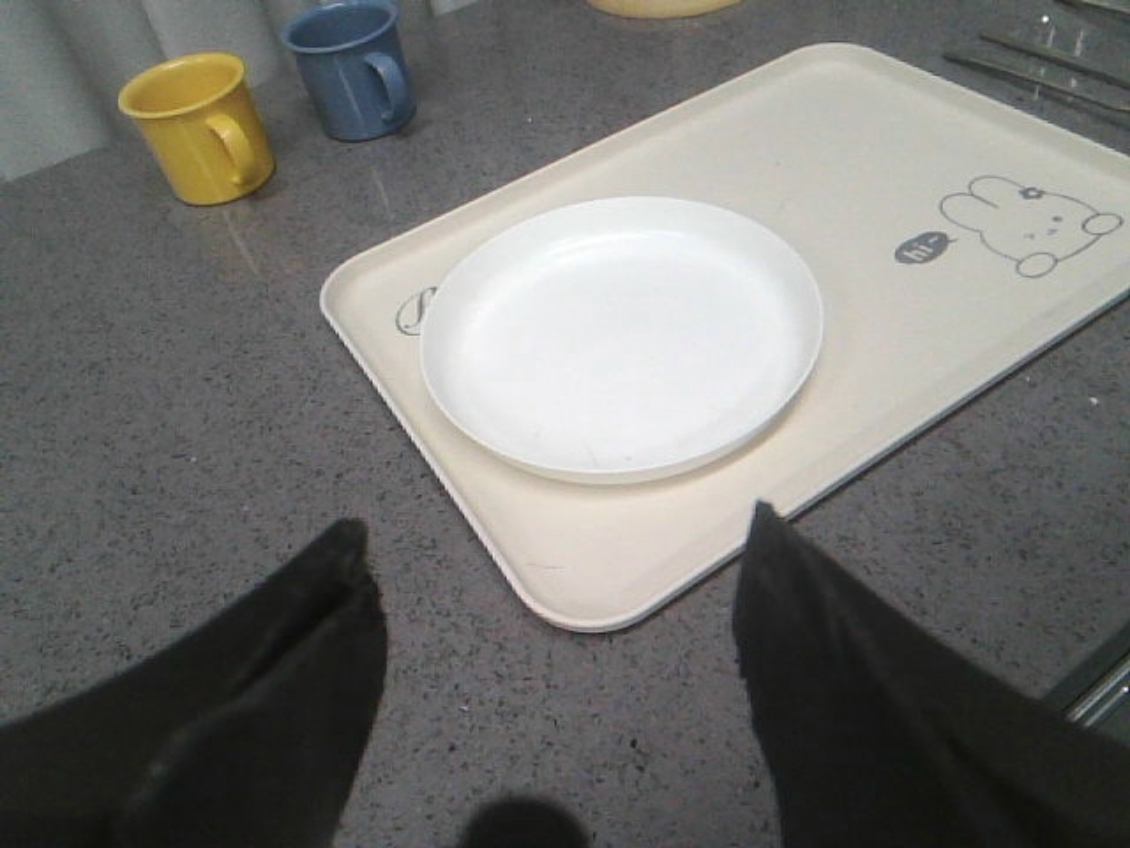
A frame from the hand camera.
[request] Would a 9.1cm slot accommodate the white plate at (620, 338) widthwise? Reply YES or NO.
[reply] NO
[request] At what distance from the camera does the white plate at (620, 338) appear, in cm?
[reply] It's 41.0cm away.
